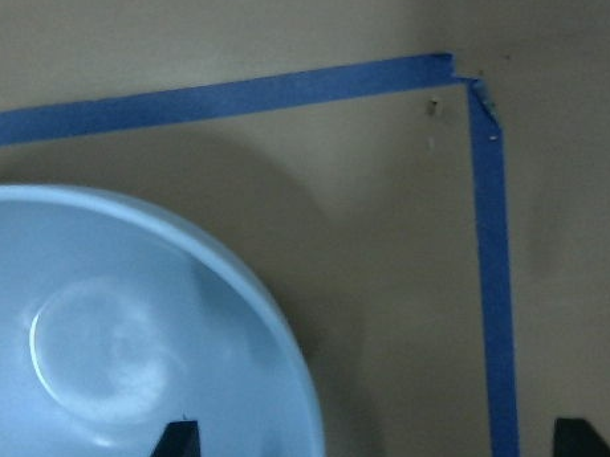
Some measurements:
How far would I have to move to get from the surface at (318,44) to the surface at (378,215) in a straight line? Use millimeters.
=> 55 mm
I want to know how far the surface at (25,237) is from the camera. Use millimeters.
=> 181 mm
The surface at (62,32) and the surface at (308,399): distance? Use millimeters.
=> 126 mm
